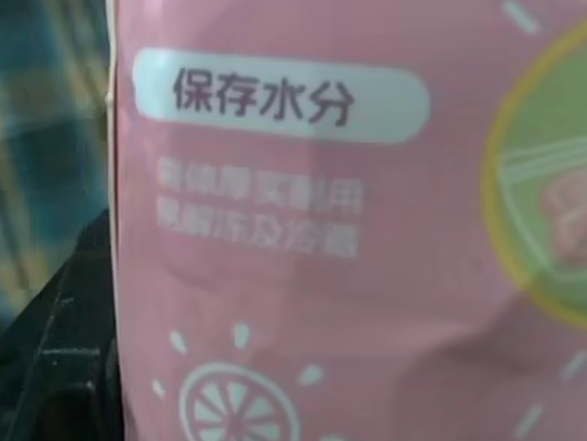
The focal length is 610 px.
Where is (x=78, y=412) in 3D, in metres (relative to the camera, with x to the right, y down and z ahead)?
(-0.021, 0.019, 0.059)

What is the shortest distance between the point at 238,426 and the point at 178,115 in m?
0.031

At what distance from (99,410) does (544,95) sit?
0.170 ft

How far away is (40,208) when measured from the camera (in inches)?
19.41

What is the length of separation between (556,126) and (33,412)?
0.184 ft

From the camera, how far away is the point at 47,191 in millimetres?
494

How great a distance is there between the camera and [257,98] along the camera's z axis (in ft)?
0.188

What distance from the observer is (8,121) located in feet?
1.532

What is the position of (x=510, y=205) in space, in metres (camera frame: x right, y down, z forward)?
(0.021, -0.002, 0.061)

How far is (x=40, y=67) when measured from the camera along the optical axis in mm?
476

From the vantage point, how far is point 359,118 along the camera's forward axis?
5.8cm

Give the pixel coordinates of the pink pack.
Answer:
[388,181]

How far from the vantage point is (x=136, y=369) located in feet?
0.201

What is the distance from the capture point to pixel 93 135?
509 mm
